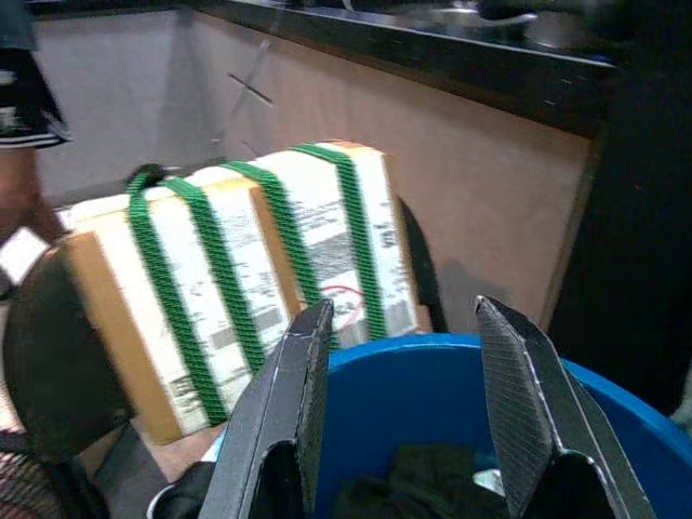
Report the depth value at the spot at pixel (255, 463). Report lengths in centimetres. Roughly is fine.
Roughly 6 cm.

Tell me the distance between the spot at pixel (526, 418) and the spot at pixel (611, 401). Report lengths in centimetres. Roughly is fine.
Roughly 24 cm.

At what distance from the camera does the spot at pixel (611, 401) appear (centimetres)? Roughly is fine.
Roughly 27 cm.

